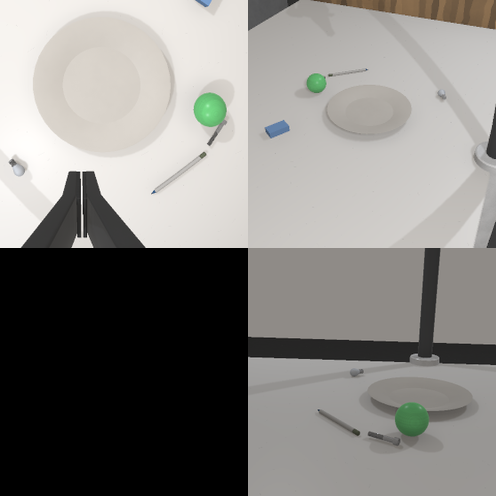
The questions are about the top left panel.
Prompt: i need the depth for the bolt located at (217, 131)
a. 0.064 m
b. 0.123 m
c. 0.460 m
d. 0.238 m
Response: c.

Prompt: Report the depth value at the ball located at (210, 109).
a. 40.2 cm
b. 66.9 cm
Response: a.

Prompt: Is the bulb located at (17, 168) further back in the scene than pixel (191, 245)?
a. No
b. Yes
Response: a.

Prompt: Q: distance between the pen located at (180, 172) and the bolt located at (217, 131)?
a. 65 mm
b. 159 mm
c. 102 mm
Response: c.

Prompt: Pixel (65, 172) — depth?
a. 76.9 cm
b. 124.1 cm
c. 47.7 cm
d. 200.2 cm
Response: c.

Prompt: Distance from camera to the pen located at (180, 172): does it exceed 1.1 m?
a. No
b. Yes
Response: a.

